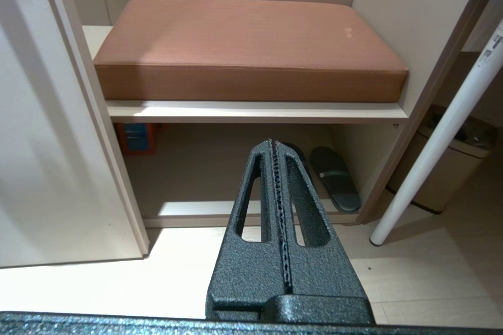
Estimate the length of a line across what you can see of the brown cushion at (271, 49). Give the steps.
Real size ≈ 68.3 cm
Opposite edges: (100, 48), (393, 51)
Size in the image = √((393 − 100)² + (51 − 48)²) = 293 px
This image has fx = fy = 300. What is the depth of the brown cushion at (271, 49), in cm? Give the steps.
Distance from the camera = focal length × real size ÷ size in the image = 300 × 68.3 ÷ 293 = 69.9 cm
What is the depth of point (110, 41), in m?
0.689
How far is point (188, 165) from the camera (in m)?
1.060
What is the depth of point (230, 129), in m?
1.203
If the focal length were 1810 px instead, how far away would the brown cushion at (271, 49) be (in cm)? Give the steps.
Distance from the camera = focal length × real size ÷ size in the image = 1810 × 68.3 ÷ 293 = 421.9 cm
